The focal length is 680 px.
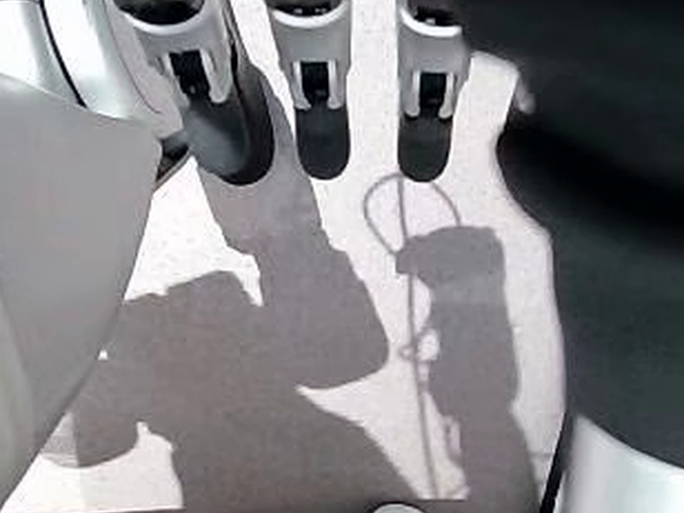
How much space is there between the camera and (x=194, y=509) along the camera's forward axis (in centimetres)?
75.1

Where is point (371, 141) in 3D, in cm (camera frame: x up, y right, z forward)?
(10.7, 2.7, 66.3)

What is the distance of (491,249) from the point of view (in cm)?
69.7

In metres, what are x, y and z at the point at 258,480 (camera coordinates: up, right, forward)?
(-0.253, -0.096, 0.745)

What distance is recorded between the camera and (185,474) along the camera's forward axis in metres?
0.741

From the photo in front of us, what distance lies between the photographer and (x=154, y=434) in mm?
728

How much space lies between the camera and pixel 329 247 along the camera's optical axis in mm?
687

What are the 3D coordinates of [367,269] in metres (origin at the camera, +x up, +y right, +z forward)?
(-0.013, 0.025, 0.695)

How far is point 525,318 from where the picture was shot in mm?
715

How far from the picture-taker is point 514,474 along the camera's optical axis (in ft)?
2.458

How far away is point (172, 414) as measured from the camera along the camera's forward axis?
72.3 centimetres

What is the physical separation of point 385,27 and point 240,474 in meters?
0.479

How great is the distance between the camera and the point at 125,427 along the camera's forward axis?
2.376 ft

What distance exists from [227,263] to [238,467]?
235mm
